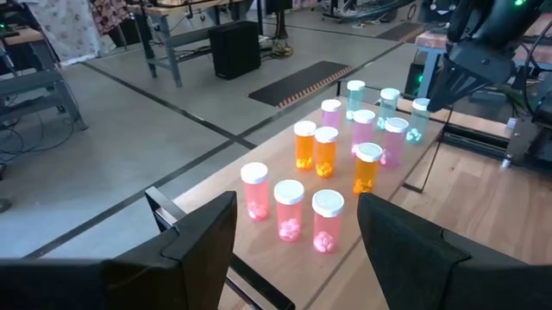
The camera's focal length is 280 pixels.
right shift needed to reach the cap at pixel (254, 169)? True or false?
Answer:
false
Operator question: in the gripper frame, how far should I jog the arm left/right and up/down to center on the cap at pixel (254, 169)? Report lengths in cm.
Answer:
left by 3.4 cm, then down by 4.9 cm
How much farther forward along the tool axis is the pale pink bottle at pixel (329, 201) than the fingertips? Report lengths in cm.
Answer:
11.0 cm
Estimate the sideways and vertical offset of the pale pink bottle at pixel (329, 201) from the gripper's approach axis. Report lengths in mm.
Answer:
right by 32 mm, then down by 59 mm
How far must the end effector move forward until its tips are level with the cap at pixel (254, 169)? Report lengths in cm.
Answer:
15.6 cm
